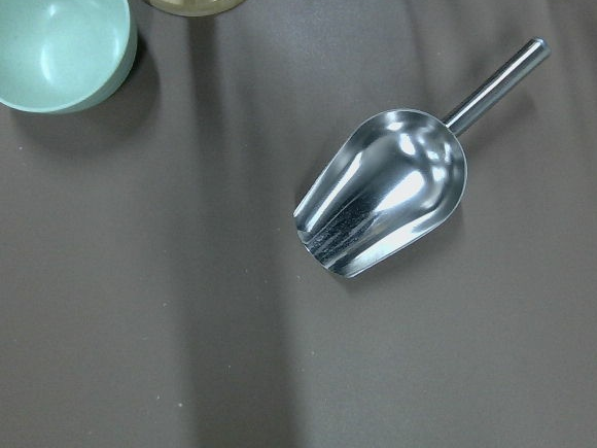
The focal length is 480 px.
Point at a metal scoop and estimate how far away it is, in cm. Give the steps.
Pixel: (394, 180)
Edges: (316, 259), (537, 38)
Size in the image = √((537 − 316)² + (259 − 38)²) = 313 px
Actual size ≈ 23.6 cm
Distance = focal length × actual size ÷ size in the image = 480 × 23.6 ÷ 313 = 36.2 cm
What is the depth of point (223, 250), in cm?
40.1
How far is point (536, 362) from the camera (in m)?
0.382
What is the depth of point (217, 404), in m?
0.390
